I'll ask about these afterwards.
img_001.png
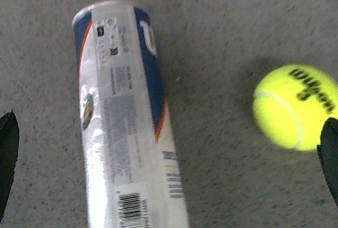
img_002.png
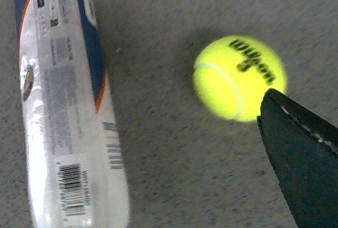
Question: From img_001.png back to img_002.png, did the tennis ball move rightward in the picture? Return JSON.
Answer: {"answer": "no"}

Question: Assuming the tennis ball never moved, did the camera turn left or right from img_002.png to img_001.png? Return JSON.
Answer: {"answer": "left"}

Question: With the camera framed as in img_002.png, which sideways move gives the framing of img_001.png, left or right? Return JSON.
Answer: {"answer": "left"}

